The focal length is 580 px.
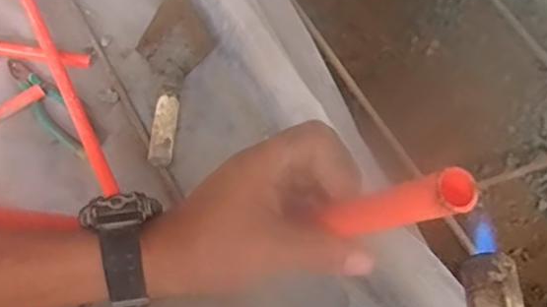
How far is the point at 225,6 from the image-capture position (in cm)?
93.8

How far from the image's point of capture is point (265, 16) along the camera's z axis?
929mm

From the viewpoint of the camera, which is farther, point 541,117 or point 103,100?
point 541,117

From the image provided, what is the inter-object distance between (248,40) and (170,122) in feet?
0.64

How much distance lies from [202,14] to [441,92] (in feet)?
1.31

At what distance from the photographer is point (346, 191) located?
1.102 feet

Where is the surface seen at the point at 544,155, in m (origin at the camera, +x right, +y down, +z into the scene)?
(0.378, 0.007, 0.921)

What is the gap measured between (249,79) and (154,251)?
0.59m

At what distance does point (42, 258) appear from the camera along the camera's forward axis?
31.4 centimetres

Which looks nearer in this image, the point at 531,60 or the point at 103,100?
the point at 103,100

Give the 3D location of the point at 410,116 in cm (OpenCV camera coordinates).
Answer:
(20.7, -5.6, 97.5)

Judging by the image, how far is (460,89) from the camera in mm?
996

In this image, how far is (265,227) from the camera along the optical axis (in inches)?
13.06

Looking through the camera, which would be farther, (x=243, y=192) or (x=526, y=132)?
(x=526, y=132)

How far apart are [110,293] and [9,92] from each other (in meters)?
0.62

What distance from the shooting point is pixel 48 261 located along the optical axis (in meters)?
0.32

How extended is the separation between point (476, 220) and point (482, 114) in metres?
0.17

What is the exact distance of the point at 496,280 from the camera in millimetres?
274

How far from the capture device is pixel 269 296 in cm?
74.0

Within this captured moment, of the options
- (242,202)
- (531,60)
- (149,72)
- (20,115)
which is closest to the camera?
(242,202)

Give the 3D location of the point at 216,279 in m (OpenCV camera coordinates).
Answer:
(-0.033, 0.073, 0.329)

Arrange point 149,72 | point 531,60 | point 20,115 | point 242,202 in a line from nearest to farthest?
point 242,202 < point 20,115 < point 149,72 < point 531,60

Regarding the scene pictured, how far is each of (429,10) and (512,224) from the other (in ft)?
1.28
